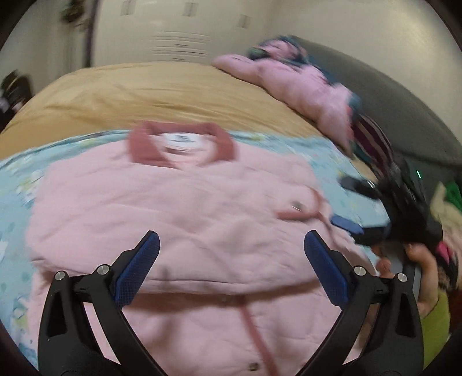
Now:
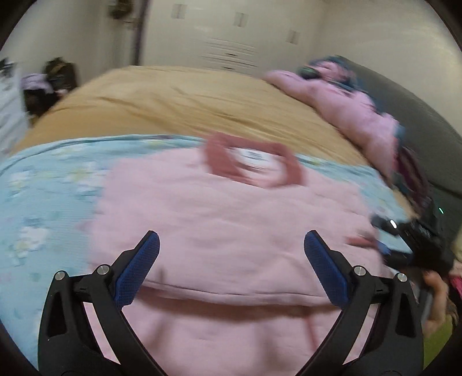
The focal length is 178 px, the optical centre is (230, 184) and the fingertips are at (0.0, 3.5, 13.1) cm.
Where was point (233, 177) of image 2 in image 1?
[153, 163]
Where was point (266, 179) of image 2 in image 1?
[192, 160]
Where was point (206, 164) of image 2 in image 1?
[128, 153]
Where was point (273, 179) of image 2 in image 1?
[201, 159]
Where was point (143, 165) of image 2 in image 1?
[74, 165]
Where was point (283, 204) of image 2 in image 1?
[200, 183]
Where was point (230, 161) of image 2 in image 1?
[155, 147]
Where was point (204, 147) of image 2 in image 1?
[129, 137]
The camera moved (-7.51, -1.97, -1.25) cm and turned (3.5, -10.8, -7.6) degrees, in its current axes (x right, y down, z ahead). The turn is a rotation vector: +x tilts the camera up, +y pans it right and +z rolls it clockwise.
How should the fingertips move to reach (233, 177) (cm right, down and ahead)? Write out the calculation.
Same point in image 1: (153, 163)
Lens distortion: too large to triangulate
Depth ~ 31.3 cm
Right of the camera = (x - centre x) * depth / focal length = (233 - 230) * 31.3 / 178 = 0.5 cm
Down from the camera = (y - centre y) * depth / focal length = (177 - 184) * 31.3 / 178 = -1.2 cm
Offset = (right, down, depth) - fingertips = (0.5, -1.2, 31.3) - (0.0, 3.5, 13.1) = (0.5, -4.7, 18.2) cm
Between the fingers? no
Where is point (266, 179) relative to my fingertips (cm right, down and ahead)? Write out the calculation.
Same point in image 1: (192, 160)
Lens distortion: small
With the camera's turn undone = (192, 160) rotated by (-3.5, 10.8, 7.6) degrees = (229, 169)
Shift in x = 229 - 266 = -37 px
Pixels from centre = 229 - 230 = -1 px
Depth = (focal length * move right - pixels from centre * move ahead) / shift = (178 * (-7.51) - (-1) * (-1.25)) / (-37) = (-1336.78 - 1.25) / (-37) = -1338.03 / (-37) = 36.2 cm
Right of the camera = (x - centre x) * depth / focal length = (266 - 230) * 36.2 / 178 = 7.3 cm
Down from the camera = (y - centre y) * depth / focal length = (179 - 184) * 36.2 / 178 = -1.0 cm
Offset = (right, down, depth) - fingertips = (7.3, -1.0, 36.2) - (0.0, 3.5, 13.1) = (7.3, -4.5, 23.1) cm
Between the fingers? no
